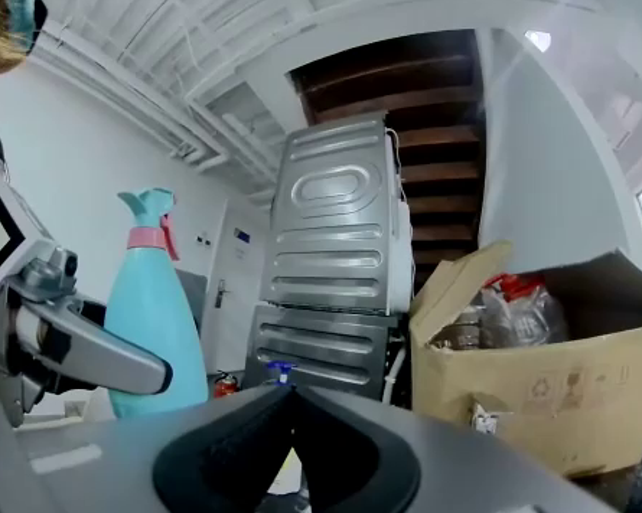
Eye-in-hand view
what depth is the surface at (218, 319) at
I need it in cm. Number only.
222.5

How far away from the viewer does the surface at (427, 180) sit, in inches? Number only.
61.8

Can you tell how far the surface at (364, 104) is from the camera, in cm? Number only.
143.4

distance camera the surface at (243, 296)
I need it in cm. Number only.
258.5

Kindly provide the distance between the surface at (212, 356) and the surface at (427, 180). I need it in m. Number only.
2.703

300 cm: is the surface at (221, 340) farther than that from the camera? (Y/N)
N

